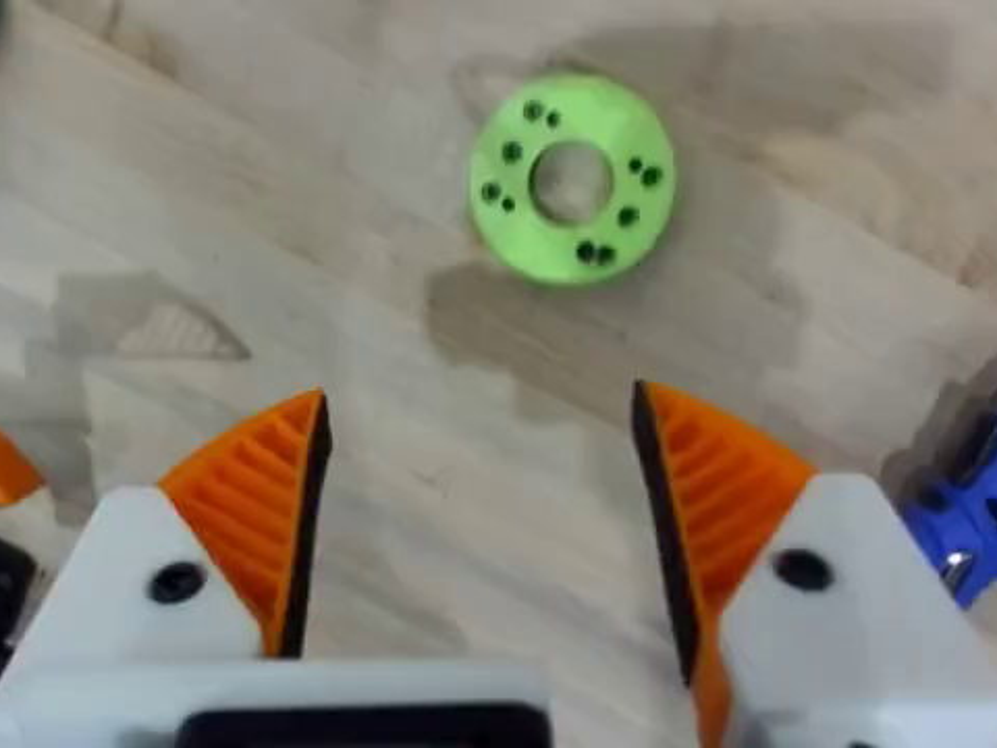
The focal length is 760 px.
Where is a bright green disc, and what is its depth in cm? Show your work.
Location: (574, 107)
Opposite edges: (574, 75), (574, 283)
Size in pixels = 283 - 75 = 208 px
Physical size: about 8.7 cm
Distance = focal length * physical size / size in pixels = 760 * 8.7 / 208 = 31.8 cm
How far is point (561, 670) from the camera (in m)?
0.427
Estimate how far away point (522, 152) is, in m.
0.331
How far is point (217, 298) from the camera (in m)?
0.386
